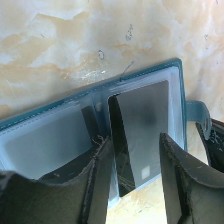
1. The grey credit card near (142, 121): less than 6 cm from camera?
no
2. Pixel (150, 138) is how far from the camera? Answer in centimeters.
15.6 cm
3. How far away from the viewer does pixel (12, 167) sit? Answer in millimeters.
128 mm
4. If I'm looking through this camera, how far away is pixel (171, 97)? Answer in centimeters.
16.0 cm
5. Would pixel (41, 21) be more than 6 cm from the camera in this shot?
yes
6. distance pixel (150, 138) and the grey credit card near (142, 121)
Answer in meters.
0.017 m
